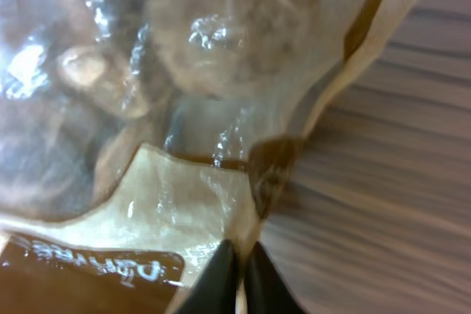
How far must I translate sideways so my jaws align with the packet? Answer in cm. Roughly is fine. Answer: left 4 centimetres
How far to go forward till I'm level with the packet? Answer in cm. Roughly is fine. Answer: 4 centimetres
